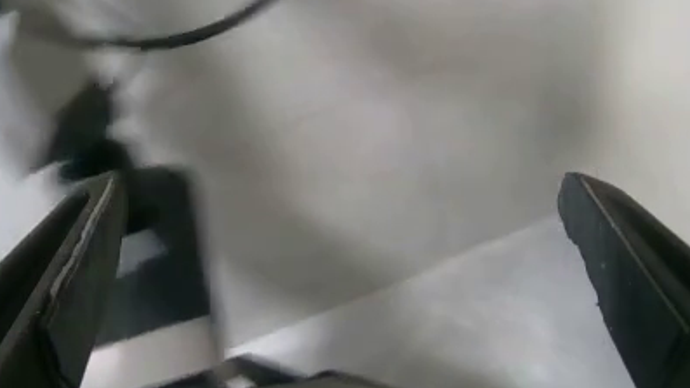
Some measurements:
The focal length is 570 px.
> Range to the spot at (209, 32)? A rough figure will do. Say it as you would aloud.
Sixty-four centimetres
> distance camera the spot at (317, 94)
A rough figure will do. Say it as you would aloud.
Seventy-two centimetres
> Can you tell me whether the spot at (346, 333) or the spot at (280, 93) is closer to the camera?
The spot at (280, 93)
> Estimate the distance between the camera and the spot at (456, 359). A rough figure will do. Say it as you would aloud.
Eighty-five centimetres
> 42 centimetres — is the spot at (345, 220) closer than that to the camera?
No
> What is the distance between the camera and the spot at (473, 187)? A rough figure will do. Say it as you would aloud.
Eighty-nine centimetres
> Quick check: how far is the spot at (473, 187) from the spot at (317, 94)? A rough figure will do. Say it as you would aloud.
Thirty-one centimetres
